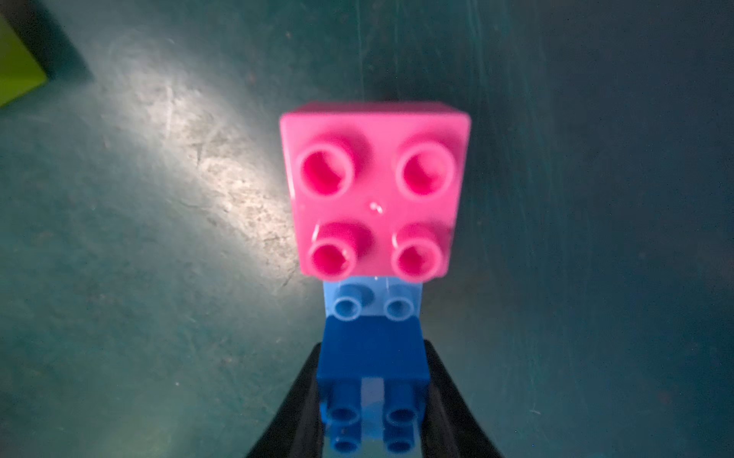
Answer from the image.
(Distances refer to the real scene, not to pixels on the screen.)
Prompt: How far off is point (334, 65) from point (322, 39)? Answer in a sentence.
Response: In the real scene, point (322, 39) and point (334, 65) are separated by 0.7 centimetres, point to point.

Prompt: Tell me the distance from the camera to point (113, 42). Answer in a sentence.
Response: The distance between the camera and point (113, 42) comes out to 7.6 centimetres.

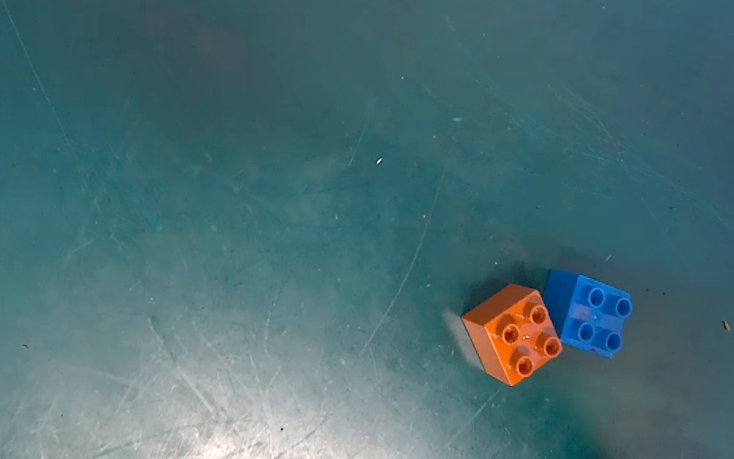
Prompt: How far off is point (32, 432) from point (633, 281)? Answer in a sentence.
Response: In the real scene, point (633, 281) and point (32, 432) are separated by 29.6 centimetres, point to point.

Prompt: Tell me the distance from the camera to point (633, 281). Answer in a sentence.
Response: The distance between the camera and point (633, 281) comes out to 28.5 centimetres.

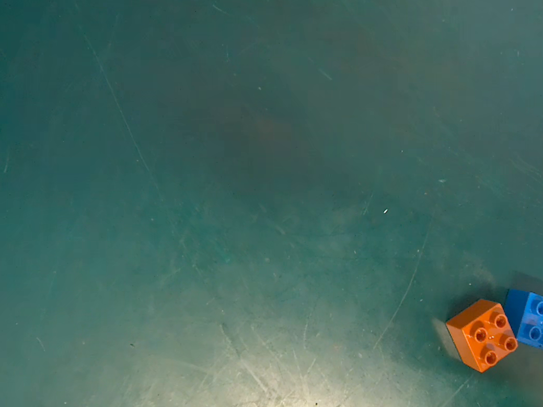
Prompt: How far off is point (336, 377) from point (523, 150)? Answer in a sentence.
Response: In the real scene, point (523, 150) and point (336, 377) are separated by 19.3 centimetres, point to point.

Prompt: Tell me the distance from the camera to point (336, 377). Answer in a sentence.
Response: The distance between the camera and point (336, 377) comes out to 21.1 centimetres.

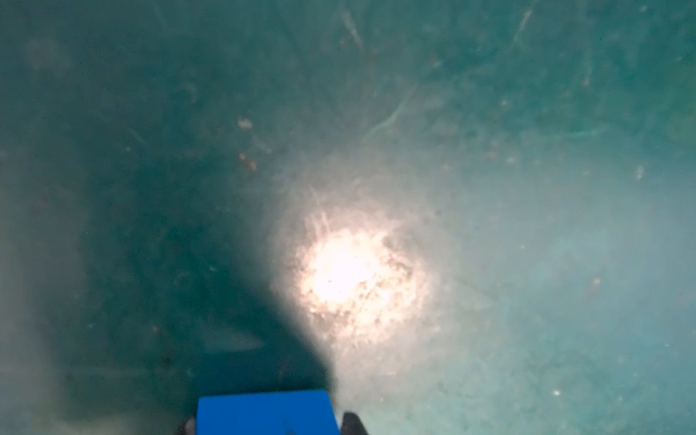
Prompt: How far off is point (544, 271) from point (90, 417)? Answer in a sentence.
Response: In the real scene, point (90, 417) and point (544, 271) are separated by 11.3 centimetres, point to point.

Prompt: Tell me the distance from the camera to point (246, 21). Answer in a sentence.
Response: The distance between the camera and point (246, 21) comes out to 6.6 centimetres.

